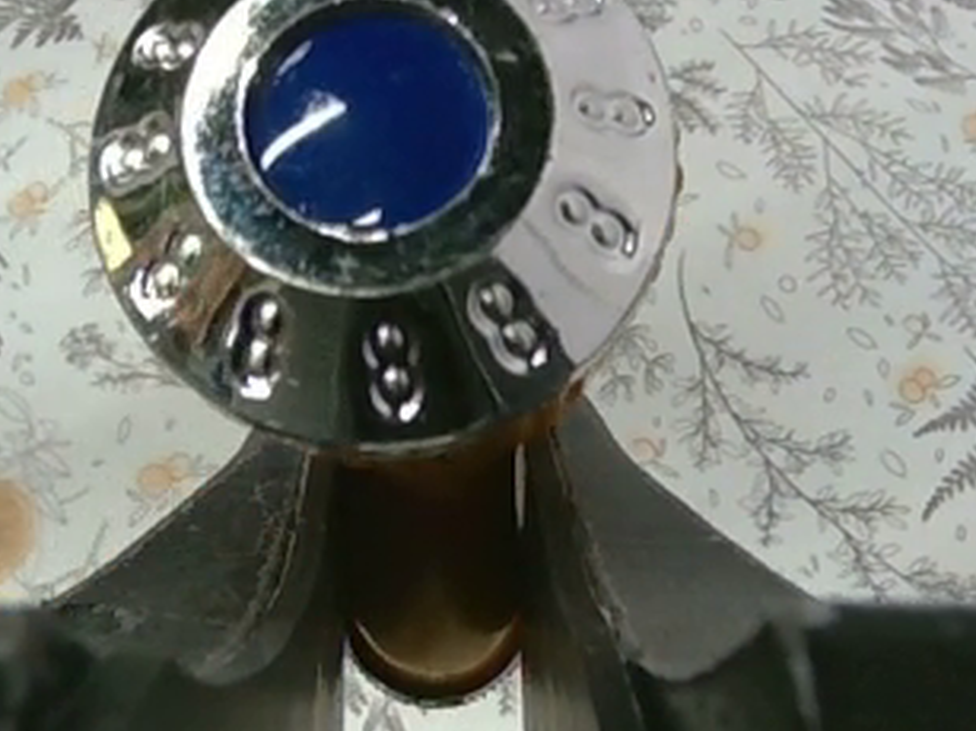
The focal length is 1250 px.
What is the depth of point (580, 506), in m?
0.10
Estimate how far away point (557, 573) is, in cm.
8.7
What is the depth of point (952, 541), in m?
0.40
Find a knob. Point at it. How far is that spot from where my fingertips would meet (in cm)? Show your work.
Where the fingertips would meet: at (437, 386), depth ≈ 14.9 cm
Knob: at (386, 163), depth ≈ 8.0 cm
Forward = object depth − fingertip depth = 8.0 − 14.9 = -6.9 cm
Right of the fingertips ≈ -0.2 cm
Down from the fingertips ≈ -2.2 cm
Distance = √(forward² + right² + down²) = √((-6.9)² + (-0.2)² + (-2.2)²) = 7.2 cm
